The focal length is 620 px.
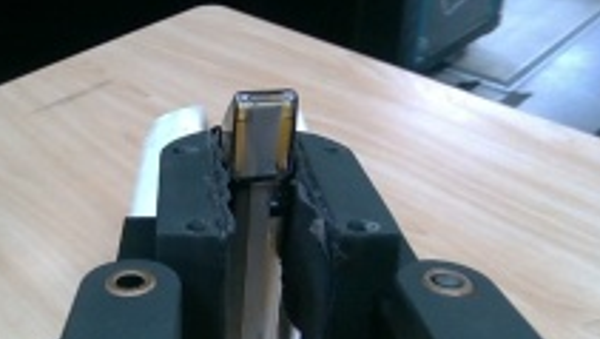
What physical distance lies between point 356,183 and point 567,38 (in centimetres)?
232.9

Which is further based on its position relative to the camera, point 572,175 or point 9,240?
point 572,175

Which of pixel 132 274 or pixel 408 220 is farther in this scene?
pixel 408 220

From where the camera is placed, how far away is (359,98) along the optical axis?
21.85 inches

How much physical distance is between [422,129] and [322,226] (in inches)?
17.58

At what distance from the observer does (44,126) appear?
504mm

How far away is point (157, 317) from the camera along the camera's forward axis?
64 millimetres

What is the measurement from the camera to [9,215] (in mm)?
412

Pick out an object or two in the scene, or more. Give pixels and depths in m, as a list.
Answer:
- shoe [260,235]: 0.100 m

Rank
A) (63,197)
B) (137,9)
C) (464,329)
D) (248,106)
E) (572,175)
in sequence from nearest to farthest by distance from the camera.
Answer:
(464,329), (248,106), (63,197), (572,175), (137,9)

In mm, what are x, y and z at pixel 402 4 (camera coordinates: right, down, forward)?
(240, -400, 1537)

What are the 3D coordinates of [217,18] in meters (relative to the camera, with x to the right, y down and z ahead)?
(-0.095, -0.172, 0.696)

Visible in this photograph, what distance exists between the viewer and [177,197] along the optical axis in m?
0.083

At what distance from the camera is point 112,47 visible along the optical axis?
2.078 feet

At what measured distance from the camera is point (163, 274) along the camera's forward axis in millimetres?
71

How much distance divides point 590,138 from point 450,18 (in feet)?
4.748

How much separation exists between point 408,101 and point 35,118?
1.068 feet

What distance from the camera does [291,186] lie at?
3.79 inches
